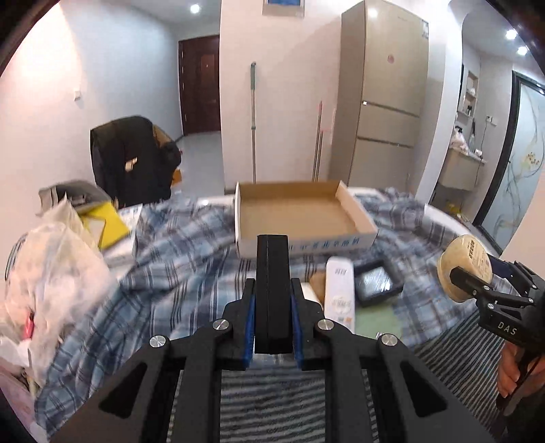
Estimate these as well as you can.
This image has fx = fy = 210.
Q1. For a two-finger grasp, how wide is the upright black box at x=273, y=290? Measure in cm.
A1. 1.9 centimeters

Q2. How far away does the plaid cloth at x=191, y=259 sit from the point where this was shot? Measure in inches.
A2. 12.2 inches

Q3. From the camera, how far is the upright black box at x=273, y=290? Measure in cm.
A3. 10.9 centimeters

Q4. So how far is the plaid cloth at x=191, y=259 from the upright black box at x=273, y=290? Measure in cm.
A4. 23.8 centimeters

